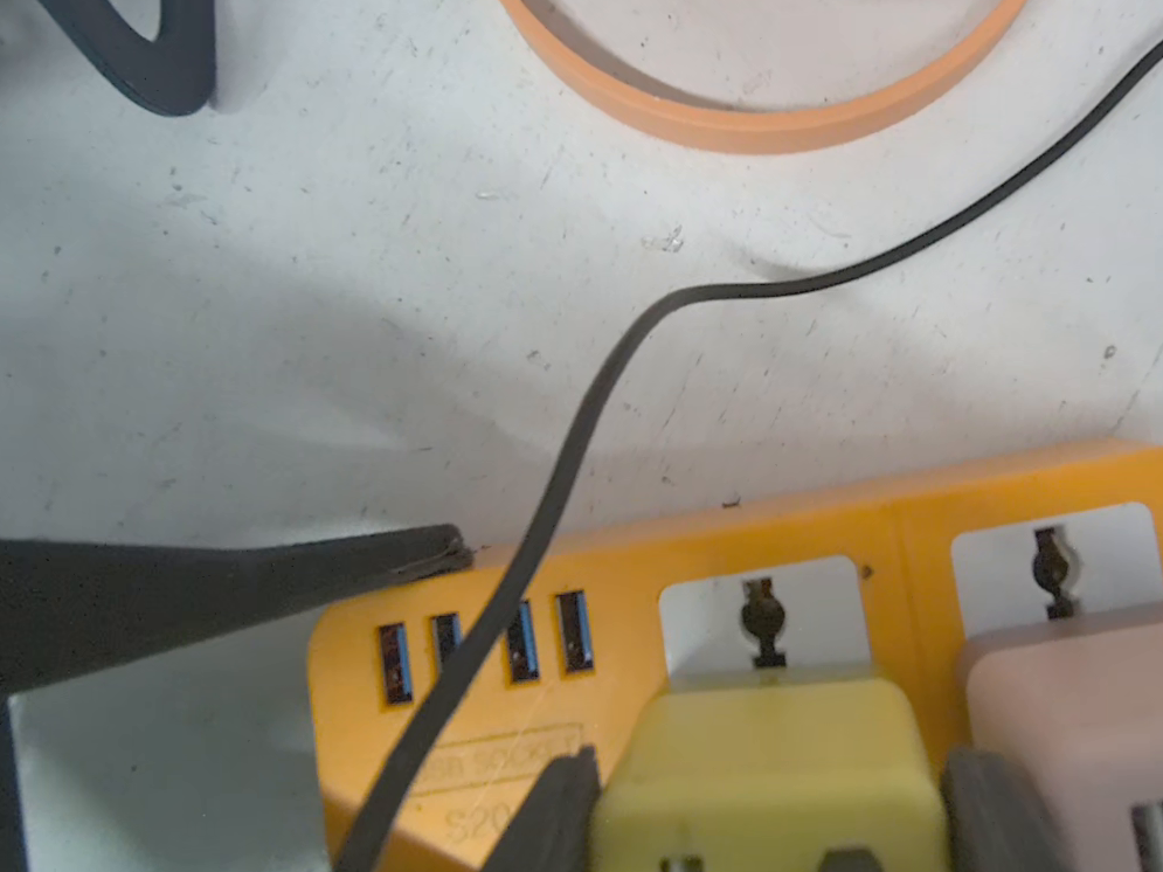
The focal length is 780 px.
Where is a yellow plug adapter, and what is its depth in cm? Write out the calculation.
Pixel: (781, 773)
Edges: (590, 839), (947, 839)
Size in the image = 947 - 590 = 357 px
True size ~ 3.7 cm
Depth = focal length * true size / size in the image = 780 * 3.7 / 357 = 8.1 cm
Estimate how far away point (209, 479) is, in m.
0.169
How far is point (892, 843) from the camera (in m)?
0.081
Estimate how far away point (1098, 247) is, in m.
0.169
